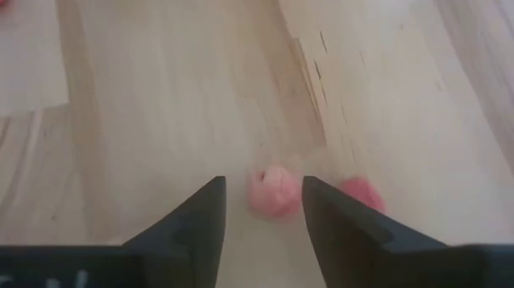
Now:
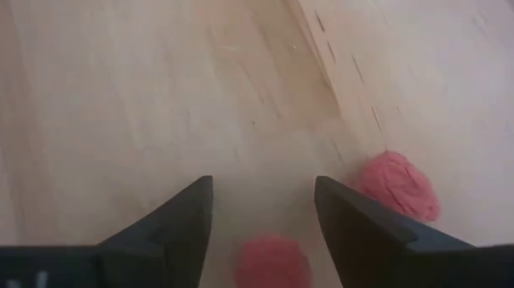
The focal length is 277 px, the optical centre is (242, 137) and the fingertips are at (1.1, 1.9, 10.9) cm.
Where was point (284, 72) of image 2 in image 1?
[287, 108]
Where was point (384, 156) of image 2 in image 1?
[355, 179]
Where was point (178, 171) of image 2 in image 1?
[203, 176]
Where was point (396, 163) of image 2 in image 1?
[363, 185]
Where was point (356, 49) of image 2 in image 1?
[343, 95]
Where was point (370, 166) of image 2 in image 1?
[345, 184]
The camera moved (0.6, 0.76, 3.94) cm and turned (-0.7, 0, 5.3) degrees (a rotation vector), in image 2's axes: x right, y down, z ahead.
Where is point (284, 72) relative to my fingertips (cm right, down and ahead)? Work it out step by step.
Match in image 1: (287, 108)
Lens distortion: small
Corrected for the turn = (287, 108) rotated by (0.7, 0, -5.3) degrees = (284, 101)
Parallax in y = 101 - 72 = 29 px
Pixels from centre = 101 - 137 = -36 px
Depth = (focal length * move down - pixels from centre * move ahead) / parallax = (277 * 0.76 - (-36) * 3.94) / 29 = (210.52 - (-141.84)) / 29 = 352.36 / 29 = 12.2 cm
Right of the camera = (x - centre x) * depth / focal length = (284 - 242) * 12.2 / 277 = 1.8 cm
Down from the camera = (y - centre y) * depth / focal length = (72 - 137) * 12.2 / 277 = -2.9 cm
Offset = (right, down, depth) - fingertips = (1.8, -2.9, 12.2) - (1.1, 1.9, 10.9) = (0.7, -4.8, 1.3) cm
Is that point where the fingertips would close? no
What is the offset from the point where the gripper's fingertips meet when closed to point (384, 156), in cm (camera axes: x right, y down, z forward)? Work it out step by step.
Match in image 1: (355, 179)
Lens distortion: small
Corrected for the turn = (355, 179) rotated by (0.7, 0, -5.3) degrees = (358, 165)
Parallax in x = 358 - 384 = -26 px
Pixels from centre = 358 - 242 = 116 px
Depth = (focal length * move right - pixels from centre * move ahead) / parallax = (277 * 0.6 - 116 * 3.94) / (-26) = (166.2 - 457.04) / (-26) = -290.84 / (-26) = 11.2 cm
Right of the camera = (x - centre x) * depth / focal length = (384 - 242) * 11.2 / 277 = 5.7 cm
Down from the camera = (y - centre y) * depth / focal length = (156 - 137) * 11.2 / 277 = 0.8 cm
Offset = (right, down, depth) - fingertips = (5.7, 0.8, 11.2) - (1.1, 1.9, 10.9) = (4.6, -1.1, 0.3) cm
Is that point where the fingertips would close? maybe
